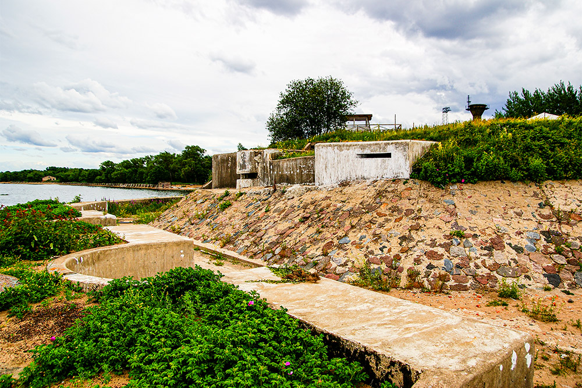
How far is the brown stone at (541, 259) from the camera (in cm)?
569.9
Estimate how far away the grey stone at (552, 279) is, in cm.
535.5
